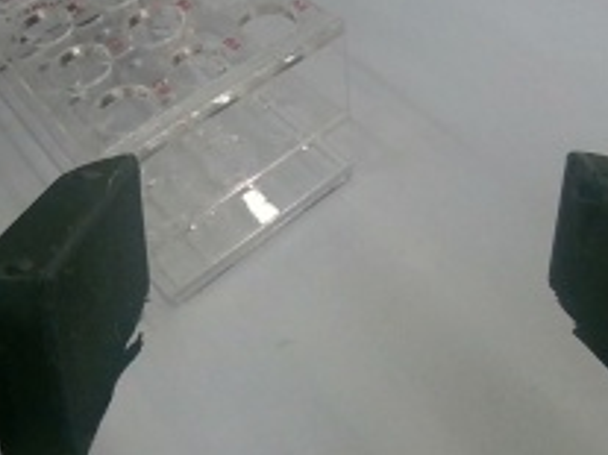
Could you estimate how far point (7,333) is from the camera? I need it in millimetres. Close to 70 millimetres.
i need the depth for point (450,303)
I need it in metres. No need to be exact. Maybe 0.21 metres.
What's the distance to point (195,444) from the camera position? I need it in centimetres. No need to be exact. Around 19 centimetres.
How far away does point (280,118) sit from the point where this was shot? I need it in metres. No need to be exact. Estimated at 0.25 metres.
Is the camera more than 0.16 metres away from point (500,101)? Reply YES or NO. YES
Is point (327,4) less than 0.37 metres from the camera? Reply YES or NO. YES
